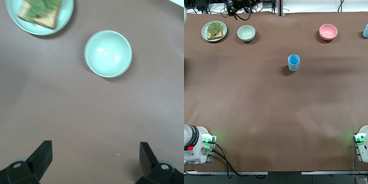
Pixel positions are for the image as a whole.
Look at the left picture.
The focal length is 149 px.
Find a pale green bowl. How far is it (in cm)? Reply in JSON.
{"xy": [108, 53], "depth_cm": 48.2}
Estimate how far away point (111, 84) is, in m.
0.49
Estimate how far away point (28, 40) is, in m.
0.48
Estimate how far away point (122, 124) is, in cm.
50.4
